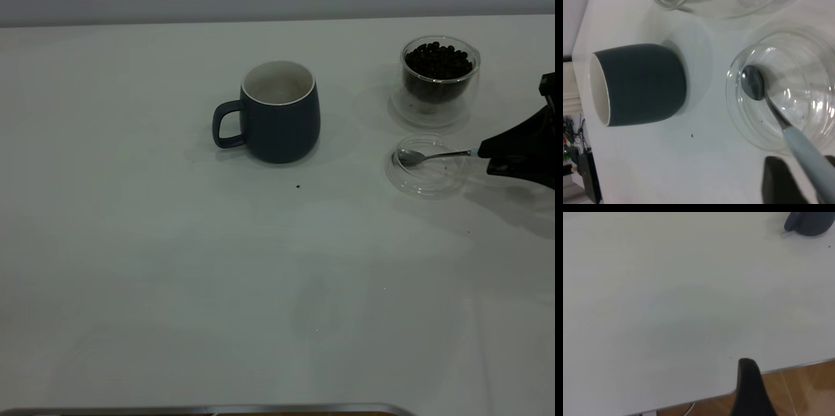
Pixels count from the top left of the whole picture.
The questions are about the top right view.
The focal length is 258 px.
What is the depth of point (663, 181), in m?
0.401
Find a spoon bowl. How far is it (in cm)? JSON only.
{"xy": [753, 83], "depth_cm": 19.7}
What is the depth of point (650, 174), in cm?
44.3
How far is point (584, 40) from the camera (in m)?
0.669
